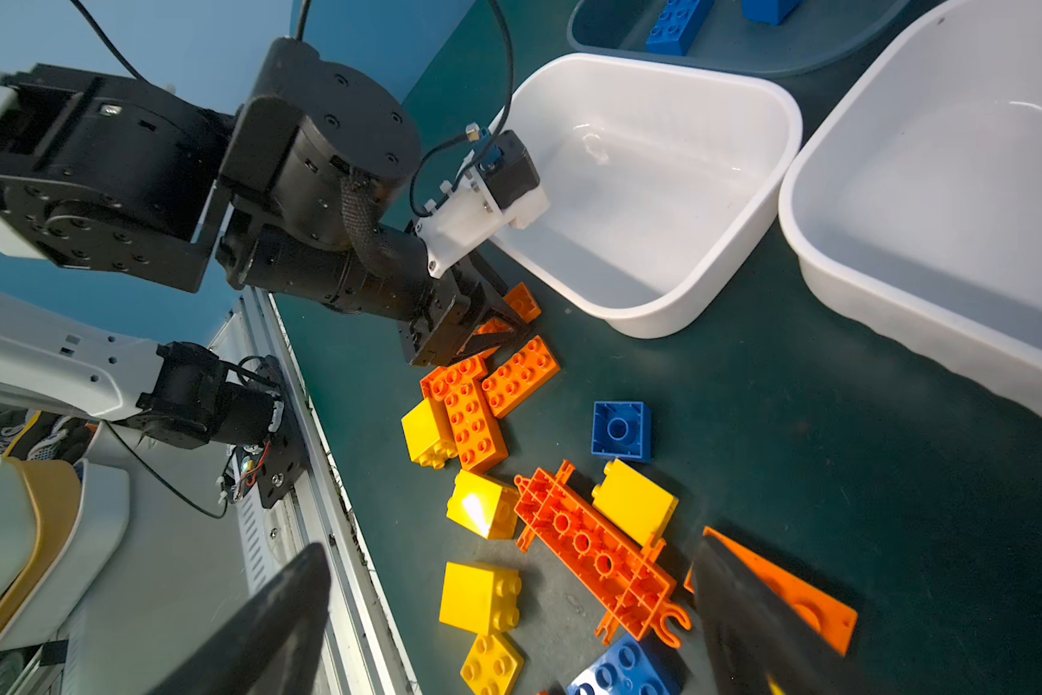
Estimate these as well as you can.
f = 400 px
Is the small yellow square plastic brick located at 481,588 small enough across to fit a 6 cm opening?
Yes.
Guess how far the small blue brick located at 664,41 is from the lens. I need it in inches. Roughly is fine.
14 in.
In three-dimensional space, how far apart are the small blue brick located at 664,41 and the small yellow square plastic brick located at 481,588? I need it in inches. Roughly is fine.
17 in.
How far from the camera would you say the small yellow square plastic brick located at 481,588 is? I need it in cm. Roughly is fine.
25 cm.
